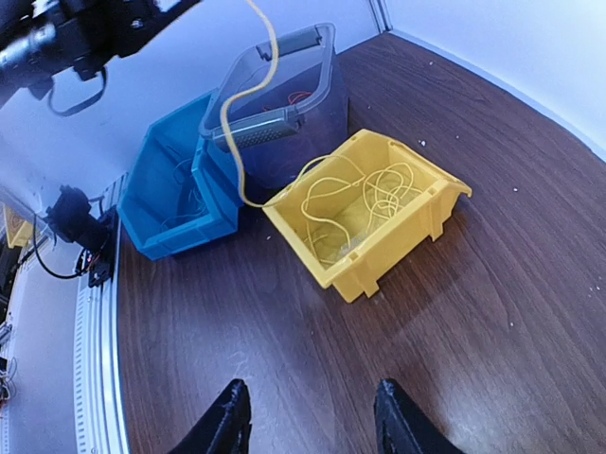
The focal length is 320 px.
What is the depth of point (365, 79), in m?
0.533
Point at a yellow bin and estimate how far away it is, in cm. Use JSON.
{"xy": [379, 260], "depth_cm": 28.3}
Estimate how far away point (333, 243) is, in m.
0.361
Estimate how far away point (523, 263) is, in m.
0.265
